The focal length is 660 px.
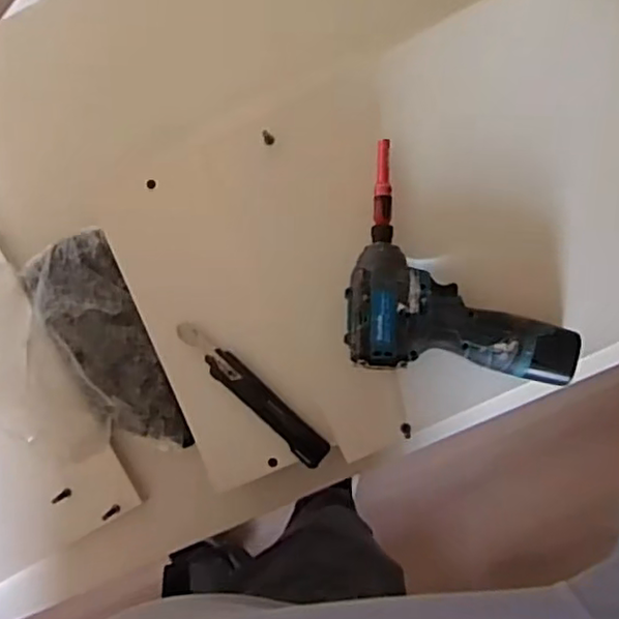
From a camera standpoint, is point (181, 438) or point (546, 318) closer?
point (546, 318)

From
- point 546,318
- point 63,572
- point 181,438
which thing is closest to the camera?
point 546,318

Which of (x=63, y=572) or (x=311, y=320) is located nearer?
(x=311, y=320)

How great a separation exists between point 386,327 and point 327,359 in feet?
0.31

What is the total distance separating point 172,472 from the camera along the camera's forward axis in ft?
2.54

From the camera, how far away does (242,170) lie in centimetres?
63.6

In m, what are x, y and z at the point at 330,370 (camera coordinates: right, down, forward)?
(0.020, 0.058, 0.635)

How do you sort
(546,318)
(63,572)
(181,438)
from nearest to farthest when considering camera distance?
(546,318), (181,438), (63,572)

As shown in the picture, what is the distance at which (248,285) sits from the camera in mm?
642

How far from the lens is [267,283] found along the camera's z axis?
638 mm

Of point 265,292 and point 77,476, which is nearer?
point 265,292

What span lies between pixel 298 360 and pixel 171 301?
0.14 meters

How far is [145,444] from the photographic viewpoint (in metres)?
0.77

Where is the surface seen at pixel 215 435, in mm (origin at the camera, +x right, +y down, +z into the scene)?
(-94, 126, 661)

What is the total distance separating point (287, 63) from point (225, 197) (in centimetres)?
22.7

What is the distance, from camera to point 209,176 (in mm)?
646

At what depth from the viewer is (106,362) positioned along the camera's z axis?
0.67 meters

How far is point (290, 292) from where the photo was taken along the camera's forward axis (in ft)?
2.09

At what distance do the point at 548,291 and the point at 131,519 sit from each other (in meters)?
0.52

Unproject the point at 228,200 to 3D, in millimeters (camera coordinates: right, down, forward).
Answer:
(-79, -107, 643)

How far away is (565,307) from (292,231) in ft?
0.86

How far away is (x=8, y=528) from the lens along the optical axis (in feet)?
2.44

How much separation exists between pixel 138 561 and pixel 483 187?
1.841 ft
